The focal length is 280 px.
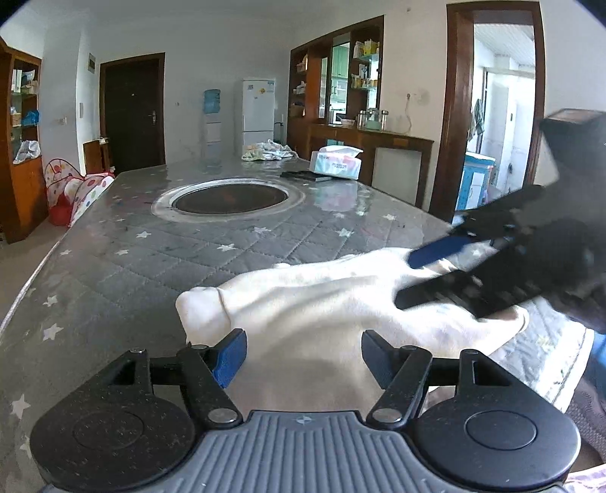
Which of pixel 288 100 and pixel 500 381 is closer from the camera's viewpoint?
pixel 500 381

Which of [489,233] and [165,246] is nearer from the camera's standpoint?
[489,233]

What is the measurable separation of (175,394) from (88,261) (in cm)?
27.0

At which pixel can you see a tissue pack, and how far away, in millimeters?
(335, 161), 679 millimeters

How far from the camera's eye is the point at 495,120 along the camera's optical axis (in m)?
2.773

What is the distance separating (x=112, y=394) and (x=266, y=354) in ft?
0.371

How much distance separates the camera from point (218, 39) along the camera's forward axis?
121.48 inches

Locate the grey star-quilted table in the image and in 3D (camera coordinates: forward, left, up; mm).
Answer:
(132, 258), at (307, 217, 10)

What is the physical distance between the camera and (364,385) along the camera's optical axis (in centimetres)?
14.7

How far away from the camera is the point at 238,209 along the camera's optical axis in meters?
0.477

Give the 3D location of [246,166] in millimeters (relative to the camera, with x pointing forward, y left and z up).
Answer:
(845, 188, 319)

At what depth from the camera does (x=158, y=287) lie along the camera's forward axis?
258 mm

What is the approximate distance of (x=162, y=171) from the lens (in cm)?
81.7

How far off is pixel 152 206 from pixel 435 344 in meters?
0.530

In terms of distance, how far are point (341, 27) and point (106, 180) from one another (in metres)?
3.244

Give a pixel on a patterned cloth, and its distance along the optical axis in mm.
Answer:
[269,150], 1002 mm

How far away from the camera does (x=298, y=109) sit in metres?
4.001

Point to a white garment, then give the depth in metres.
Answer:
[303,299], 0.216 metres

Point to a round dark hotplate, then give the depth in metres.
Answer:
(229, 197), 0.543 metres

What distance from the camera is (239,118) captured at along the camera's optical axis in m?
3.673

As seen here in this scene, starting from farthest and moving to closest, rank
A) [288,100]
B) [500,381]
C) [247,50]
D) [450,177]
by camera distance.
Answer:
1. [288,100]
2. [247,50]
3. [450,177]
4. [500,381]

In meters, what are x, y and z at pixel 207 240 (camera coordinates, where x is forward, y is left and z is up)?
(0.358, 0.130, 0.034)
